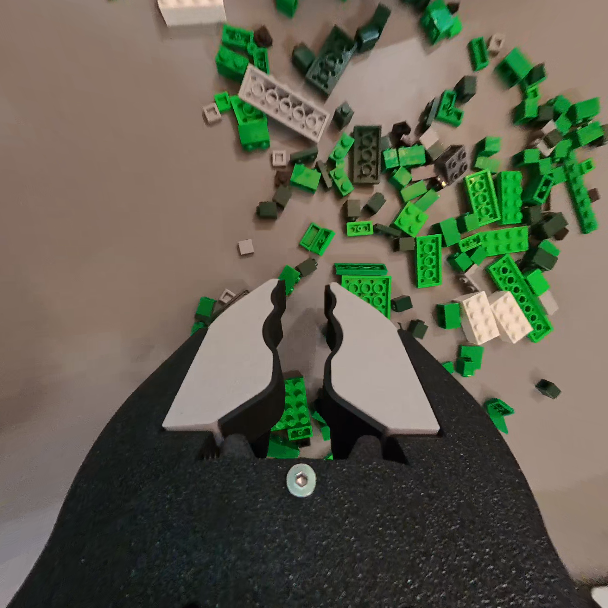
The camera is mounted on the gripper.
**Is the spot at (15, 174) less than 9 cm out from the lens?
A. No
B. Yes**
A.

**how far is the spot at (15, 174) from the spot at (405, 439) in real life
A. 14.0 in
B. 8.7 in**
B.

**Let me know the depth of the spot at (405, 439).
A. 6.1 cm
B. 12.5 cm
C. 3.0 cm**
A.

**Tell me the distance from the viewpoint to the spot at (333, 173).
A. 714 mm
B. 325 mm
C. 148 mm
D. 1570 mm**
C.

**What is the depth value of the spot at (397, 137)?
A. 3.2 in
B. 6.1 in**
B.

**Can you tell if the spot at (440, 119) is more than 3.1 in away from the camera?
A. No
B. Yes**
B.

